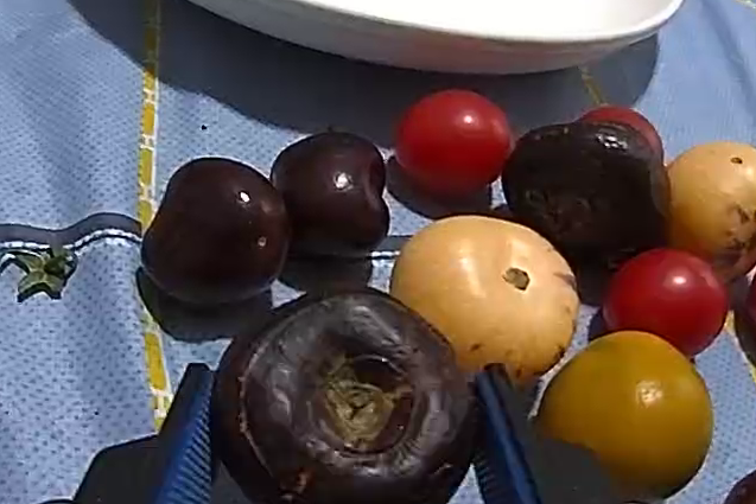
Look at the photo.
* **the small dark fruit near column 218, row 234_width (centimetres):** 2.9
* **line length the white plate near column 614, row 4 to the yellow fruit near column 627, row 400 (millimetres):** 205
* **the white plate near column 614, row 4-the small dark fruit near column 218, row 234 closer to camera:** small dark fruit
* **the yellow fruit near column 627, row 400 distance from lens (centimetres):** 12.7
